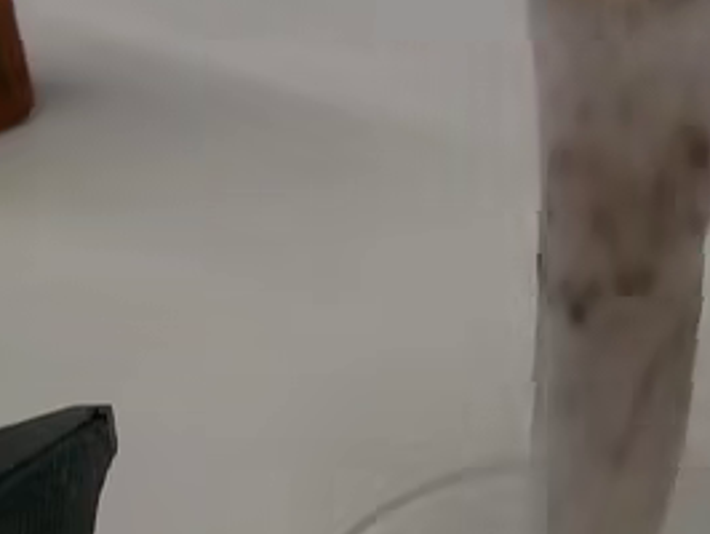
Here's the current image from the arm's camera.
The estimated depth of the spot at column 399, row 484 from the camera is 137 millimetres.
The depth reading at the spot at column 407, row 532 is 131 millimetres.
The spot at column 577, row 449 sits 92 millimetres from the camera.
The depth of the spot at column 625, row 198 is 77 millimetres.
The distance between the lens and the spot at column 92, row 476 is 92 millimetres.
